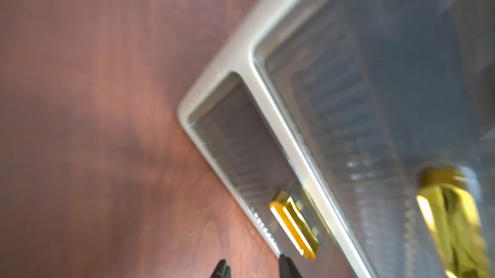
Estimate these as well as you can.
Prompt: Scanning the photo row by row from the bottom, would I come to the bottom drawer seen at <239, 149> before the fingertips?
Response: no

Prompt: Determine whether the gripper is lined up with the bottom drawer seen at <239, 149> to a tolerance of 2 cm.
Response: no

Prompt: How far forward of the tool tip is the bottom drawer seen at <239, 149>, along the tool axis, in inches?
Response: roughly 2.0 in

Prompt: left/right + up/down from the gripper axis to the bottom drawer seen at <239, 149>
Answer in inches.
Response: left by 0.4 in and up by 1.5 in

